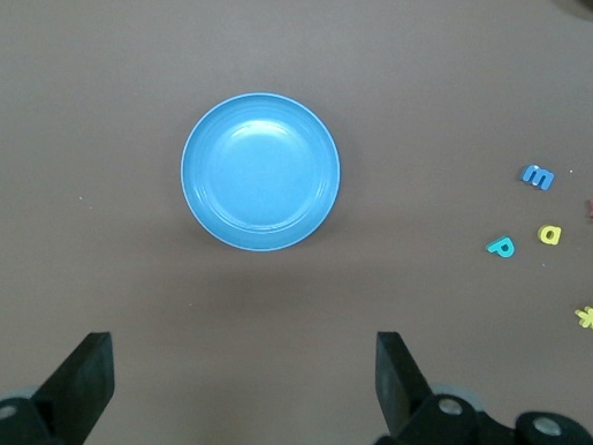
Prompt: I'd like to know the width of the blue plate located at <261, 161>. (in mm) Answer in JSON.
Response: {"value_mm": 196}

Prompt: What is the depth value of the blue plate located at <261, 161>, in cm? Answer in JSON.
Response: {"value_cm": 57.3}

